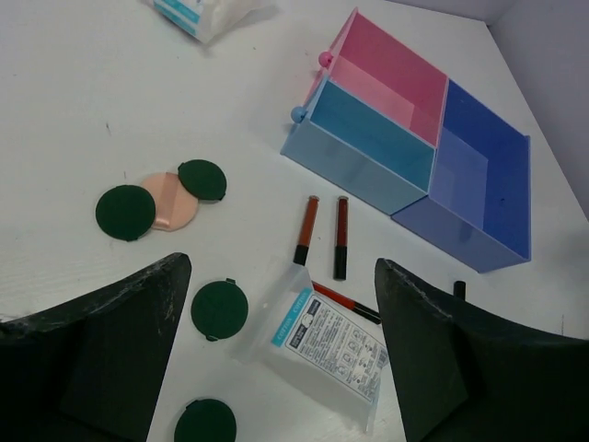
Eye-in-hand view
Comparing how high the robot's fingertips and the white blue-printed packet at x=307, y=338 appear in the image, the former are higher.
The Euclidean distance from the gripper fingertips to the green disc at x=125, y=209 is 23.4 cm.
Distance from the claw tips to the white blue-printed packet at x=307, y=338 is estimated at 19.5 cm.
